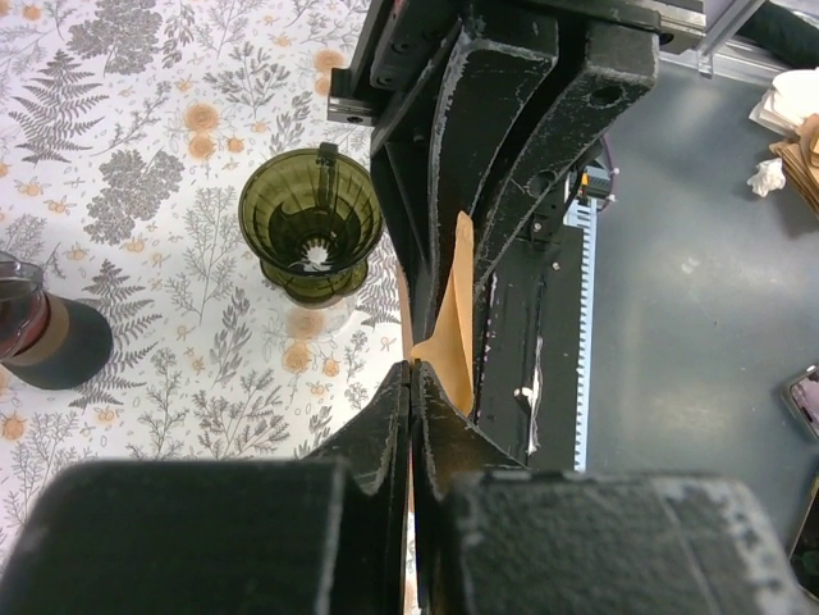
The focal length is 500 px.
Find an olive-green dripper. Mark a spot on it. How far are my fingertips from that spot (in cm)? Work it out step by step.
Where the fingertips would meet: pixel (410, 375), depth: about 14.9 cm
Olive-green dripper: pixel (309, 204), depth: about 41.3 cm
Ahead = object depth - fingertip depth = 41.3 - 14.9 = 26.4 cm
Right of the fingertips: about -8.7 cm
Down from the fingertips: about -10.6 cm
Total distance = sqrt(ahead^2 + right^2 + down^2) = sqrt(26.4^2 + (-8.7)^2 + (-10.6)^2) = 29.7 cm
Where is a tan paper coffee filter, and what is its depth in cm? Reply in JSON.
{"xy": [451, 352], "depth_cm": 16.0}
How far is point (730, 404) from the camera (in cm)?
60.1
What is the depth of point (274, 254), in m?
0.378
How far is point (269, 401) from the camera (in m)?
0.521
